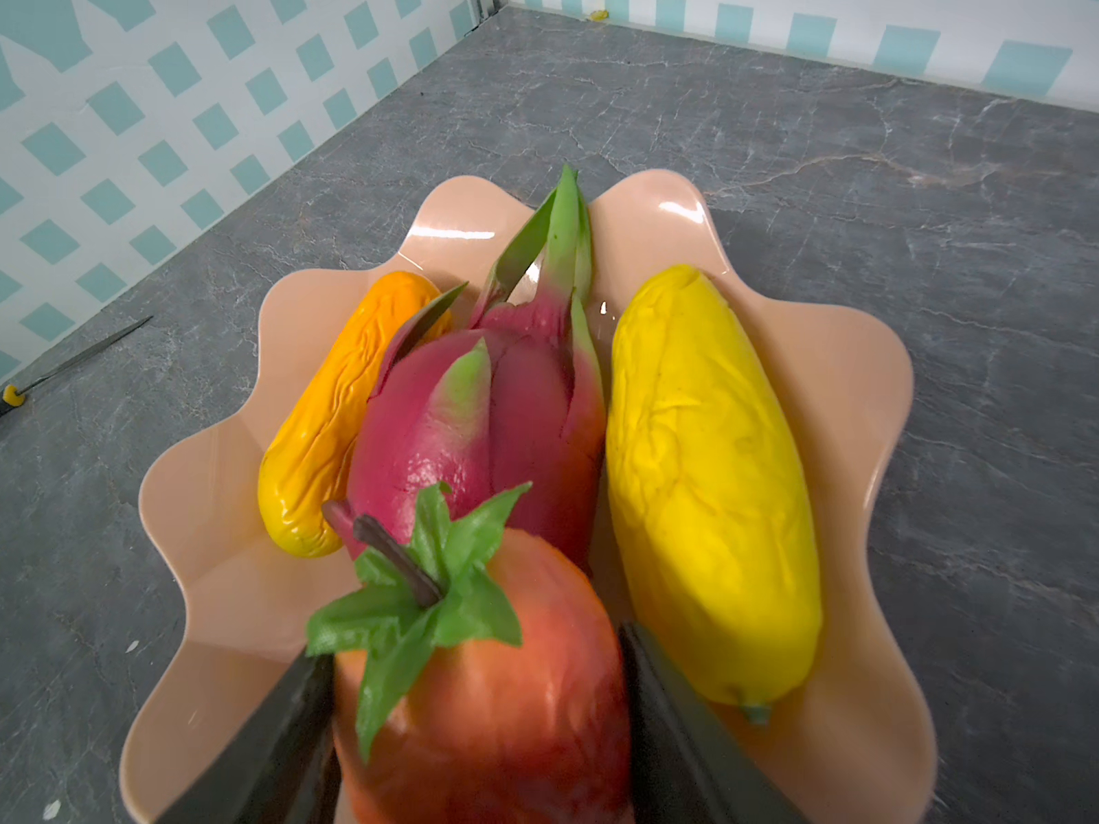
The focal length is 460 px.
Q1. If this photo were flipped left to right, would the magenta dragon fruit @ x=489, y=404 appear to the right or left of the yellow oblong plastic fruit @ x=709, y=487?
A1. Right.

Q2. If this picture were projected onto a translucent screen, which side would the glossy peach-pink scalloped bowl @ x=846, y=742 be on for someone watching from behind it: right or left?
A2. Left.

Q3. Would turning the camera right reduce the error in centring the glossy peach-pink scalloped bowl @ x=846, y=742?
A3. Yes.

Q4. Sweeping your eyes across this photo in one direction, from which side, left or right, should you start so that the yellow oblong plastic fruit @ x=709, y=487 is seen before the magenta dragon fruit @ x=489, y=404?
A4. Right.

